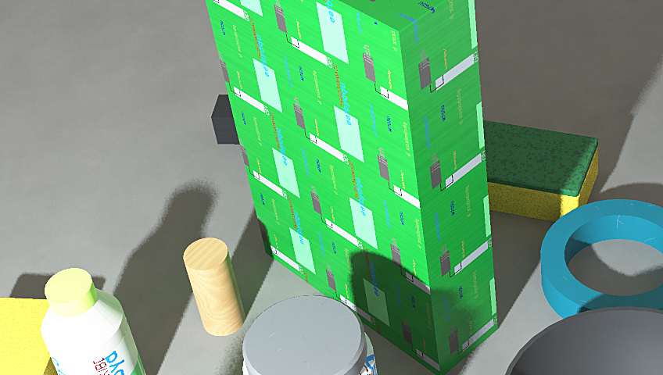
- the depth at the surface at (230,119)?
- 1066 millimeters
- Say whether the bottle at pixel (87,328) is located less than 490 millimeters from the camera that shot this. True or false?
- false
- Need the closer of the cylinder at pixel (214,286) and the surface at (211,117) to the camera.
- the cylinder at pixel (214,286)
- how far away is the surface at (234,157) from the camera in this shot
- 1072 millimeters
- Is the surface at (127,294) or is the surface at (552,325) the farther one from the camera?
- the surface at (127,294)
